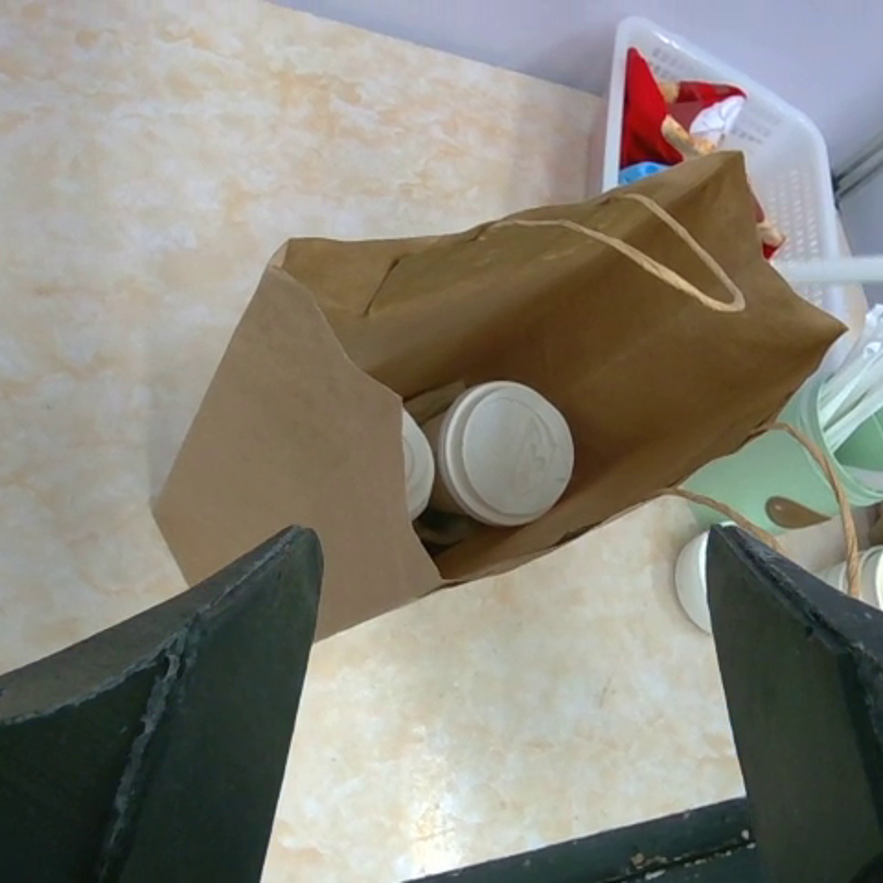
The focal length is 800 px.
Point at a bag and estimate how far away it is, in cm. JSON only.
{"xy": [311, 433], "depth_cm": 29.6}
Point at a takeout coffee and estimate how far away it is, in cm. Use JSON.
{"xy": [504, 451], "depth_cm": 37.8}
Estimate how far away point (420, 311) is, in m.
0.352
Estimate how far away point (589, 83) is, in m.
0.849
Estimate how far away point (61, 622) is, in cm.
45.4
